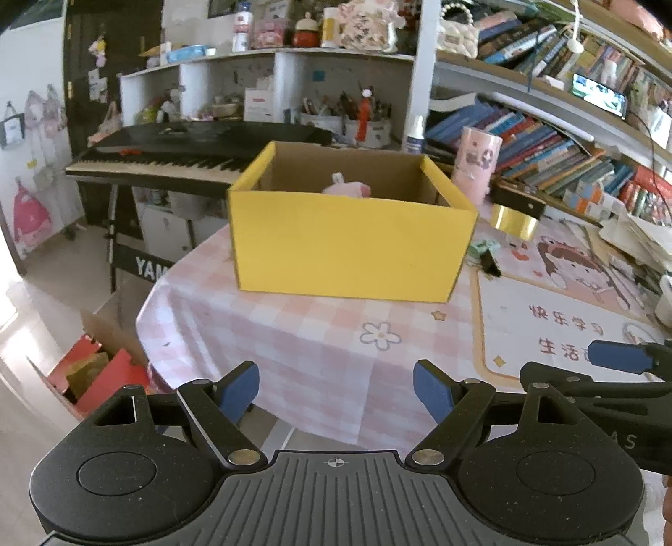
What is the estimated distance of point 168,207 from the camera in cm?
113.6

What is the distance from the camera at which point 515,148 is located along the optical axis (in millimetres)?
657

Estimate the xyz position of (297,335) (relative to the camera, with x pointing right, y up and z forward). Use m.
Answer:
(-0.038, -0.042, 0.291)

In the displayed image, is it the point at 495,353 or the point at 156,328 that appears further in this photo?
the point at 156,328

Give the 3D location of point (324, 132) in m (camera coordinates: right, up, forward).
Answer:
(-0.034, 0.416, 0.757)

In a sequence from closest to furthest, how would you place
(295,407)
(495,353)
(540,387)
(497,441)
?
(497,441) → (540,387) → (495,353) → (295,407)

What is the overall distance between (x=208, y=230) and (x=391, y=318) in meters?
1.04

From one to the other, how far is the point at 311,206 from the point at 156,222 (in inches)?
48.55

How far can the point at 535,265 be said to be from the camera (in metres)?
0.44

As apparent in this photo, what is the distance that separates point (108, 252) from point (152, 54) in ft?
2.73

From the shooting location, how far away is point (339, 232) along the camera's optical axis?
0.28 metres

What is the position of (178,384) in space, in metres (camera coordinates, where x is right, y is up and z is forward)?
(-0.263, -0.156, 0.455)

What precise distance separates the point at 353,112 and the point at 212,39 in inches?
27.25

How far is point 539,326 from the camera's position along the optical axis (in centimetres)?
32.5

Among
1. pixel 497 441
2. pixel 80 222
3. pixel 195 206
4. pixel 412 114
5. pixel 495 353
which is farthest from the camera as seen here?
pixel 80 222

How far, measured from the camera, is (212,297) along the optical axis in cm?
31.9

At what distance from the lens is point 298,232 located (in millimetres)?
285

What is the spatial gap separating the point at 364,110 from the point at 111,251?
1.09 metres

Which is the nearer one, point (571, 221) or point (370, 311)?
point (370, 311)

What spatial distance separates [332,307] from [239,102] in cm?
94.4

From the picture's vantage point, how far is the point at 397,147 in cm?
88.8

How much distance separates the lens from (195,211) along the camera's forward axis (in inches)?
42.94

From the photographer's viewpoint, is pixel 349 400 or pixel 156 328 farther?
pixel 156 328
